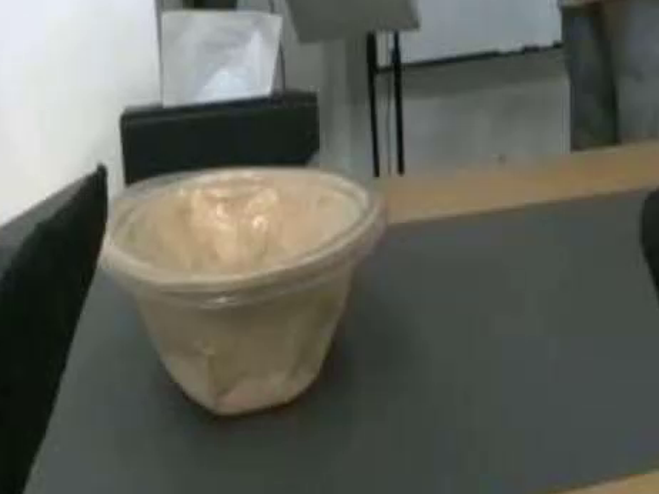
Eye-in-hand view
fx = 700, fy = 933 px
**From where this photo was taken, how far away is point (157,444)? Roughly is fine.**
Roughly 35 centimeters.

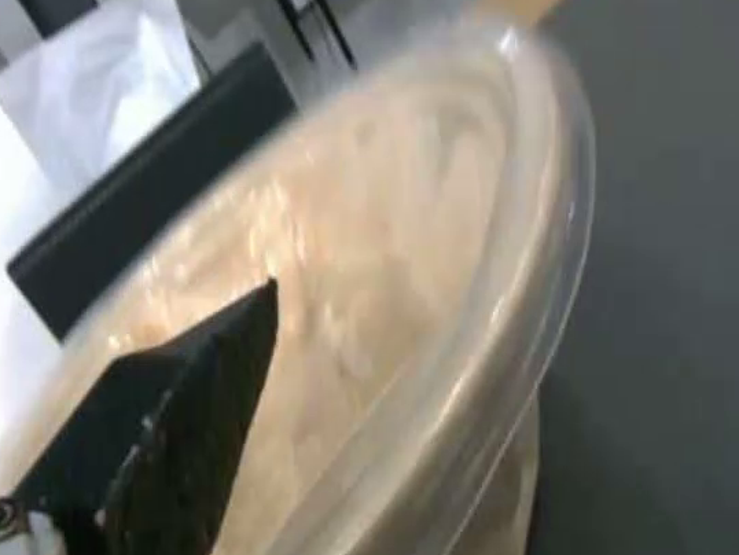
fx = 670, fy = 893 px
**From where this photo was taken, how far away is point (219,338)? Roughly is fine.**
Roughly 11 centimeters.

